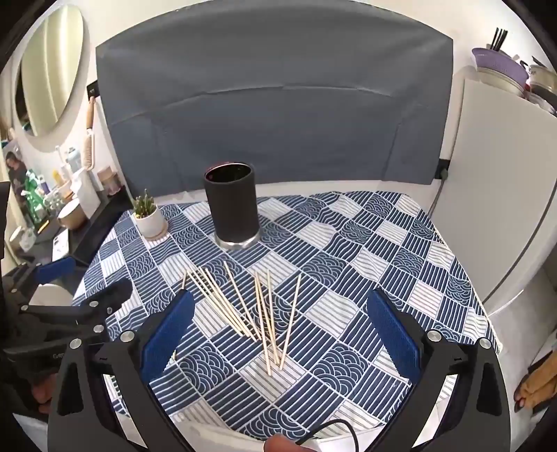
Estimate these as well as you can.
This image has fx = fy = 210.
Say the depth of the point at x=310, y=171. 0.655 m
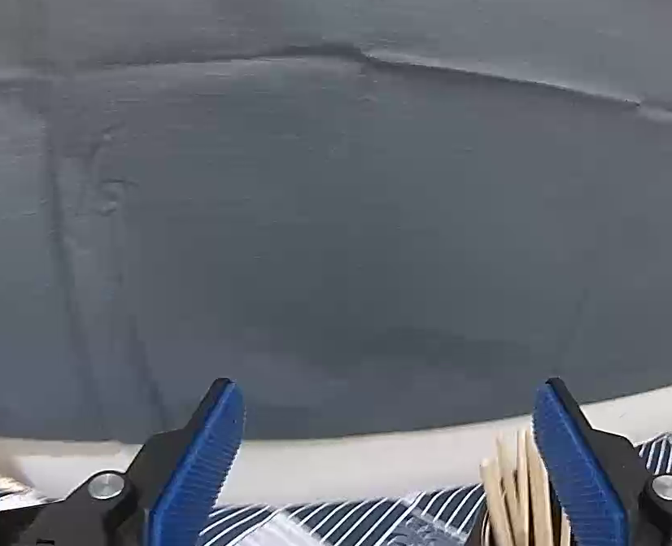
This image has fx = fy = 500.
Say the depth of the point at x=576, y=382. 0.437 m
